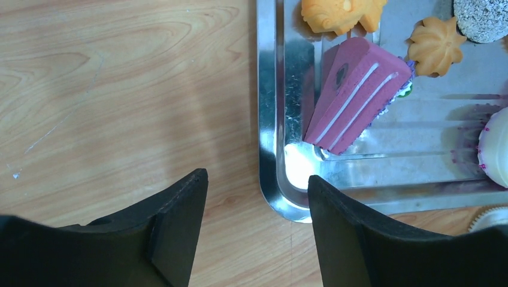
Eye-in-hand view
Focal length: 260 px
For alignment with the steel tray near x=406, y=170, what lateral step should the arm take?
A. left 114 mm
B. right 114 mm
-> B
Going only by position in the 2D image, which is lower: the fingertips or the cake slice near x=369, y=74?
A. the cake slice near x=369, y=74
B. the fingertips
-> B
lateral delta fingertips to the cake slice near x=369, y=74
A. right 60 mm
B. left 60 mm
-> A
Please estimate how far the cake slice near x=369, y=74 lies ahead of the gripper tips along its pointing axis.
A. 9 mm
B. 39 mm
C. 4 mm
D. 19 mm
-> B
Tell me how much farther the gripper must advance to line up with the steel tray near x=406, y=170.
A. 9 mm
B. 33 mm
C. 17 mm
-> B
